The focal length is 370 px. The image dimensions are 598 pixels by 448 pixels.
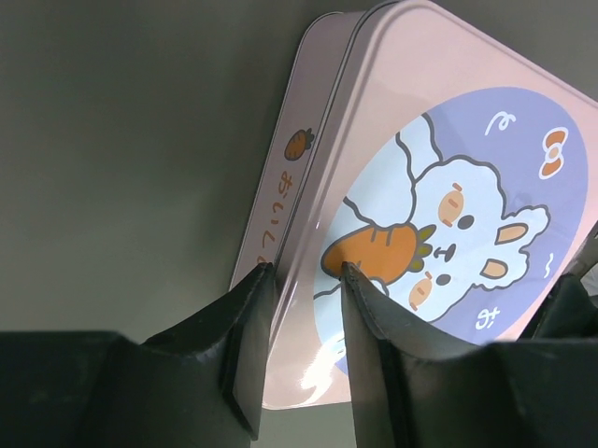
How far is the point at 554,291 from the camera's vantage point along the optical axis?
0.275 m

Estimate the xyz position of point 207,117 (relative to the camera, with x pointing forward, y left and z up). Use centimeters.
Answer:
(16.0, 4.2, 4.7)

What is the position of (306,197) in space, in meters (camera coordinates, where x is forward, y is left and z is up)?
(0.137, -0.001, 0.010)

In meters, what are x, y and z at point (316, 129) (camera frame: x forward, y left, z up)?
(0.135, -0.005, 0.035)

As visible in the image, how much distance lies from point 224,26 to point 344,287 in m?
0.116

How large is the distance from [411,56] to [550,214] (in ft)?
0.424

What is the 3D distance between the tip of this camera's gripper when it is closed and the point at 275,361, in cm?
4.4

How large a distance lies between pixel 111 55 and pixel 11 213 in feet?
0.238

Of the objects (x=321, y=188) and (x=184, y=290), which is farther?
(x=184, y=290)

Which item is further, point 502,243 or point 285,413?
point 285,413

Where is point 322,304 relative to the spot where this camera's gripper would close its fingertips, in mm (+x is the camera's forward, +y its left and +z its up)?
(8, -7, -15)

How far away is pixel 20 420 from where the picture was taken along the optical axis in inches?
1.19

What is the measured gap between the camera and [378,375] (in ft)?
0.229

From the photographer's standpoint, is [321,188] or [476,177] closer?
[321,188]

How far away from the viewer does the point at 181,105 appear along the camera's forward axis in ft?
0.503

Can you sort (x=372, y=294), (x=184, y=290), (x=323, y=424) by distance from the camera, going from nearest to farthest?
(x=372, y=294), (x=184, y=290), (x=323, y=424)

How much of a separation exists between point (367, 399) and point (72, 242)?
0.138 metres

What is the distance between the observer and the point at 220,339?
7.4 centimetres

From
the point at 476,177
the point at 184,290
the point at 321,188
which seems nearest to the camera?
the point at 321,188

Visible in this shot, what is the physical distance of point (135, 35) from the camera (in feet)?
0.445

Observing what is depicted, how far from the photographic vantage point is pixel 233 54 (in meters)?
0.155

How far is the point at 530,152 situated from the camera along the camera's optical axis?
6.67 inches

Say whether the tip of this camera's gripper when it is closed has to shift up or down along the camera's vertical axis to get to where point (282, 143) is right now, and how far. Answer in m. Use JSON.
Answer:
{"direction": "up", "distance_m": 0.055}

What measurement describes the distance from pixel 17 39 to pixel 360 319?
0.469ft

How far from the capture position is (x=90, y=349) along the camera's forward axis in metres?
0.034

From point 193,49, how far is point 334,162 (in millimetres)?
75

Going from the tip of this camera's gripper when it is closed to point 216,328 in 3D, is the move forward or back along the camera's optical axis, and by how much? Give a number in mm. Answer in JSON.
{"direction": "back", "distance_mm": 67}
